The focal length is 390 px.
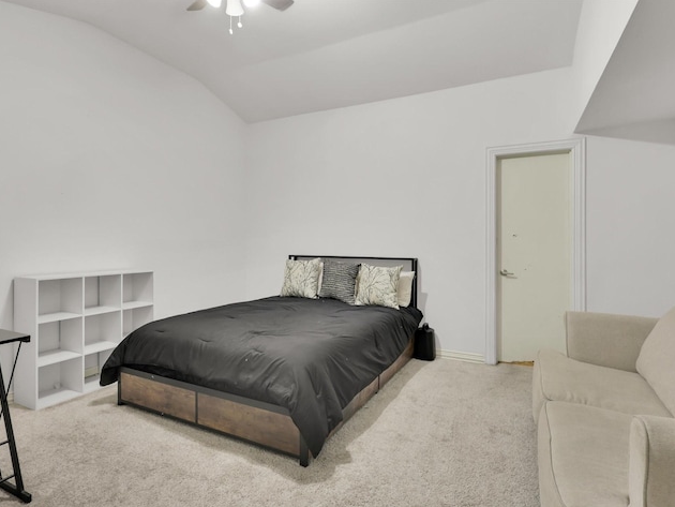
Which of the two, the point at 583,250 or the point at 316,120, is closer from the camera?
the point at 583,250

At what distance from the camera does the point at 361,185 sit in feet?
14.4

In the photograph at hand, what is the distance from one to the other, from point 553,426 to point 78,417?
280 centimetres

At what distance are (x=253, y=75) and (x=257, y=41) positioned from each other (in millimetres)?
655

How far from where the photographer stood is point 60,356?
118 inches

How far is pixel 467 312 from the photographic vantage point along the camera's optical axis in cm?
385

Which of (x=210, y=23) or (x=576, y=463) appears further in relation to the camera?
(x=210, y=23)

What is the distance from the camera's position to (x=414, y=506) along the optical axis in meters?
1.72

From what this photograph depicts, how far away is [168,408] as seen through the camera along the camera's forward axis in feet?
8.18

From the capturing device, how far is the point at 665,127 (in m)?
3.08

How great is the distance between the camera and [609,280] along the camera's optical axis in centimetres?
329

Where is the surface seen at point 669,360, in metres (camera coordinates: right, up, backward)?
(1.53, -0.49, -1.81)

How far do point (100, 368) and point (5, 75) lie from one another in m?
2.42

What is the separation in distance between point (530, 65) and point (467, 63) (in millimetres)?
542

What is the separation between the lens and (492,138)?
3.74 meters

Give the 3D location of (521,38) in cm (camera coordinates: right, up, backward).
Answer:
(152, 179, -326)

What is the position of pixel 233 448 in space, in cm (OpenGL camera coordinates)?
(-59, -109, -220)

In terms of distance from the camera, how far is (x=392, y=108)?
421 centimetres

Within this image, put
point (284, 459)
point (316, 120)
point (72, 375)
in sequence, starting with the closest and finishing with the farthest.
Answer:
point (284, 459), point (72, 375), point (316, 120)

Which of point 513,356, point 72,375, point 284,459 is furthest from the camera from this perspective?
point 513,356

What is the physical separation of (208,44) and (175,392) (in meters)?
3.15

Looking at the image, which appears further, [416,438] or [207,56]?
[207,56]

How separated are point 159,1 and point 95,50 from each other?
0.82 meters
